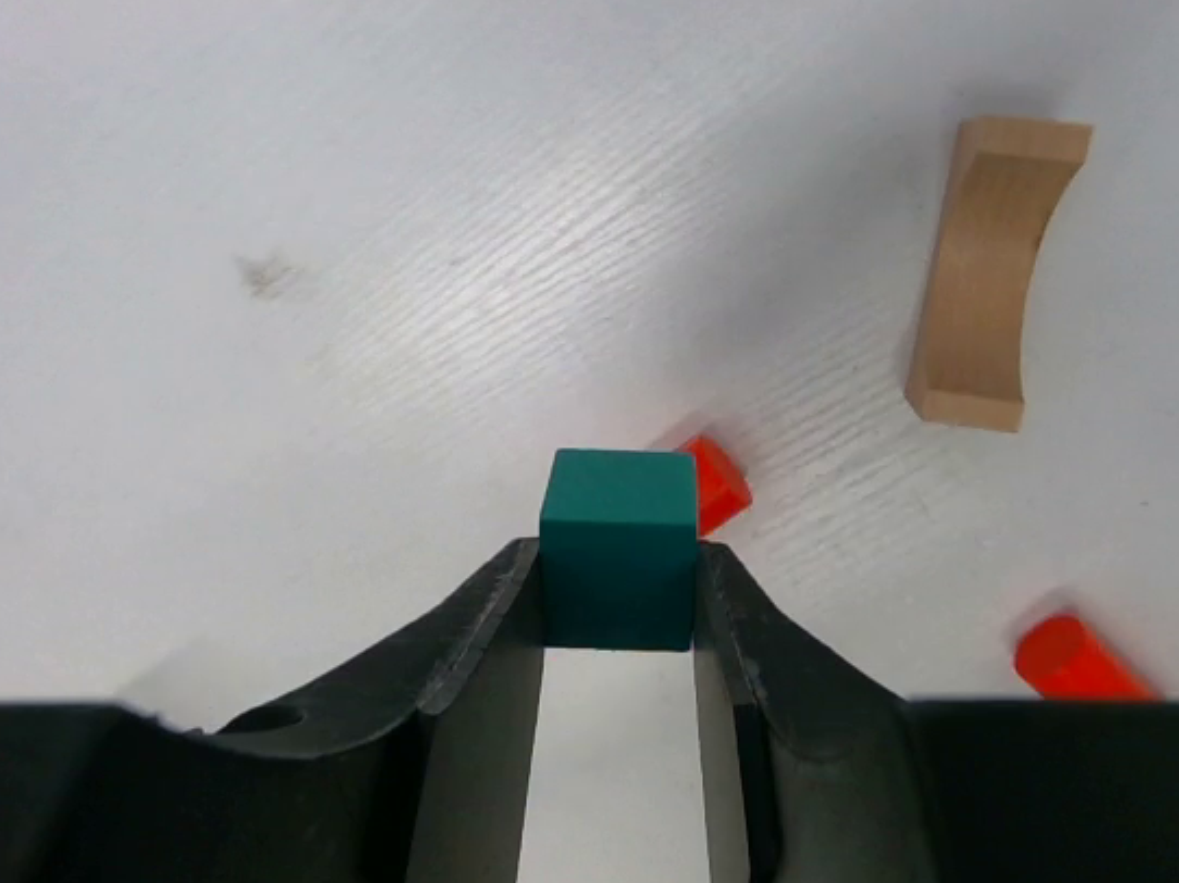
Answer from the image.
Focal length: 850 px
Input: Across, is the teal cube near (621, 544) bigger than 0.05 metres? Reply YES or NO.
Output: NO
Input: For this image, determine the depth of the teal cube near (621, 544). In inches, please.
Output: 5.3
